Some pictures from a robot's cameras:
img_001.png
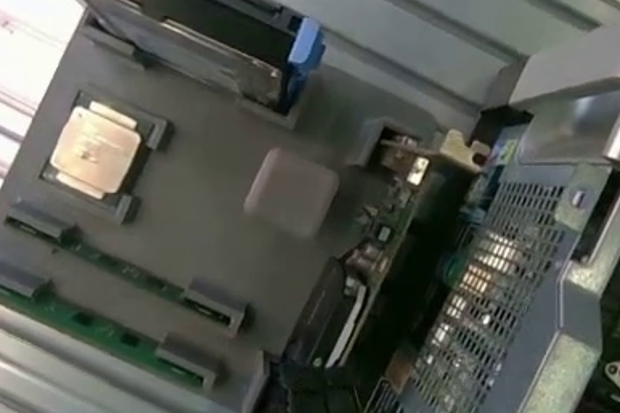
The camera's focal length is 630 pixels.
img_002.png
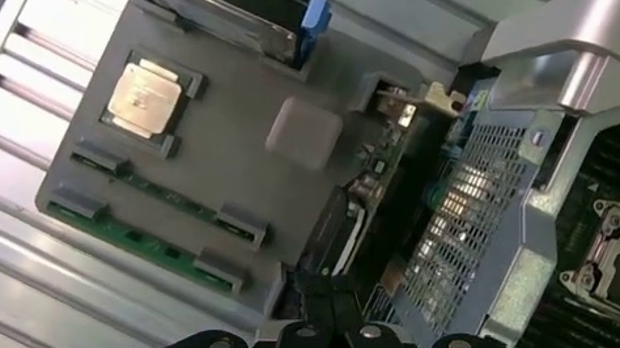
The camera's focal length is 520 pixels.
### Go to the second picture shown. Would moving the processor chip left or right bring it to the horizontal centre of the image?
right

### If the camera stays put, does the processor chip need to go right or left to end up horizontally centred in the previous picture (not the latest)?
right

